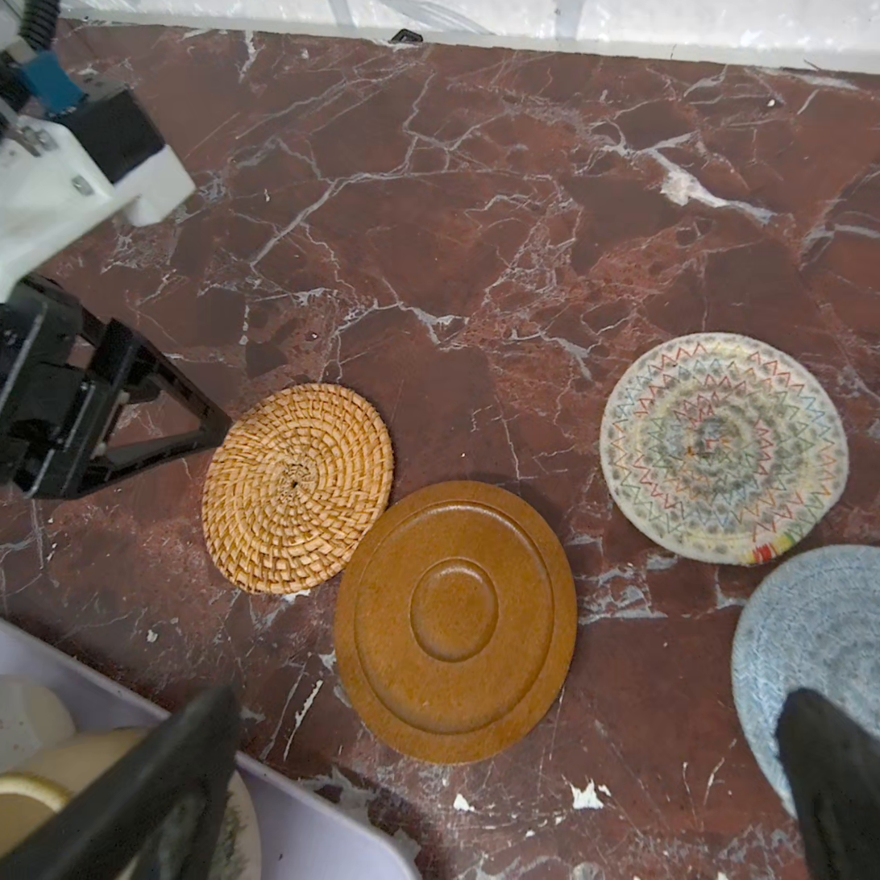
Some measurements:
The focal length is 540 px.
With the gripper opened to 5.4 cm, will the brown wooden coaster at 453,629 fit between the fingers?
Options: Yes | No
No
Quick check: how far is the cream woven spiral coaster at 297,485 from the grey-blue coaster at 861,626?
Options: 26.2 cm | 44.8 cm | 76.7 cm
26.2 cm
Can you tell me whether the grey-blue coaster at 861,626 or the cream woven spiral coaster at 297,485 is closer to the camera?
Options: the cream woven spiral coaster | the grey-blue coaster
the grey-blue coaster
